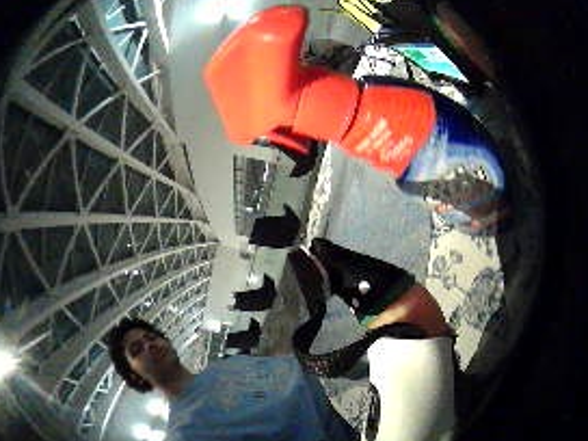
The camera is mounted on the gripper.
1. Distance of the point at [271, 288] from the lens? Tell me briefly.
The point at [271, 288] is at a depth of 331.0cm.
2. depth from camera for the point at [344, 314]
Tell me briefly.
The point at [344, 314] has a depth from the camera of 27.9cm.
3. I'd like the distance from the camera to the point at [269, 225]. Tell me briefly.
Measured from the camera, the point at [269, 225] is 263.9cm away.
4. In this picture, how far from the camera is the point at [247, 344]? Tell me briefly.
The point at [247, 344] sits 327.3cm from the camera.
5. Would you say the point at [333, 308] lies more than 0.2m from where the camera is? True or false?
True.
